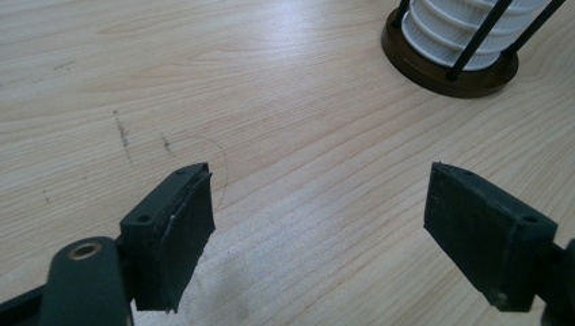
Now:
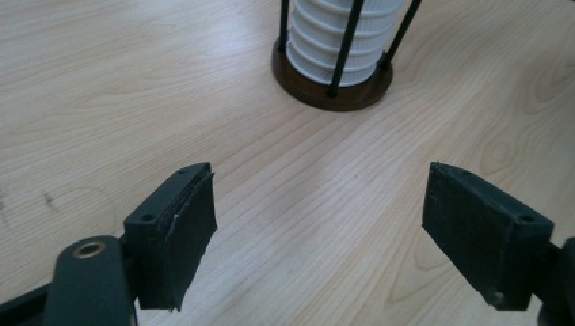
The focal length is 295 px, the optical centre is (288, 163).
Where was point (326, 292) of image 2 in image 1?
[445, 284]
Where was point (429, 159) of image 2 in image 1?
[559, 161]
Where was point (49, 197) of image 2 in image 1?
[166, 141]
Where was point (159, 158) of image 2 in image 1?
[270, 118]
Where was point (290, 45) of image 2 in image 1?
[410, 20]
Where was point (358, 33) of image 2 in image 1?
[511, 8]
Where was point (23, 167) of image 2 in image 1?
[144, 109]
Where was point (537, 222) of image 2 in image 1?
on the gripper
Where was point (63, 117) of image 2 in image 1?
[178, 67]
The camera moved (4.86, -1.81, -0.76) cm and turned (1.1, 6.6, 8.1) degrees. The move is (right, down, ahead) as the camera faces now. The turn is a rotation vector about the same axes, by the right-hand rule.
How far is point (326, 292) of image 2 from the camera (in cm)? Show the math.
In image 1: (445, 284)
Lens distortion: small
With the camera's turn undone = (445, 284) rotated by (-1.1, -6.6, -8.1) degrees = (420, 264)
Shift in x = 420 − 326 = 94 px
Pixels from centre = 420 − 288 = 132 px
Depth = (focal length × move right − pixels from centre × move ahead) ÷ shift = (295 × 4.86 − 132 × (-0.76)) ÷ 94 = (1433.7 − (-100.32)) ÷ 94 = 1534.02 ÷ 94 = 16.3 cm
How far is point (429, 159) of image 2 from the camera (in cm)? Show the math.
In image 1: (559, 161)
Lens distortion: small
With the camera's turn undone = (559, 161) rotated by (-1.1, -6.6, -8.1) degrees = (500, 134)
Shift in x = 500 − 429 = 71 px
Pixels from centre = 500 − 288 = 212 px
Depth = (focal length × move right − pixels from centre × move ahead) ÷ shift = (295 × 4.86 − 212 × (-0.76)) ÷ 71 = (1433.7 − (-161.12)) ÷ 71 = 1594.82 ÷ 71 = 22.5 cm
